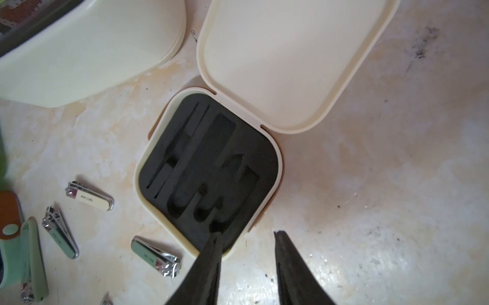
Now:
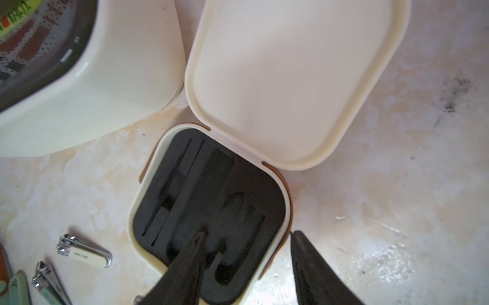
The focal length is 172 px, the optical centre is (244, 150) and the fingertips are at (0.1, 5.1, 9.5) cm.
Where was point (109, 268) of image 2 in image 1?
[111, 211]
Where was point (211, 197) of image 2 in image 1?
[212, 158]
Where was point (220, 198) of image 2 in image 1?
[220, 159]
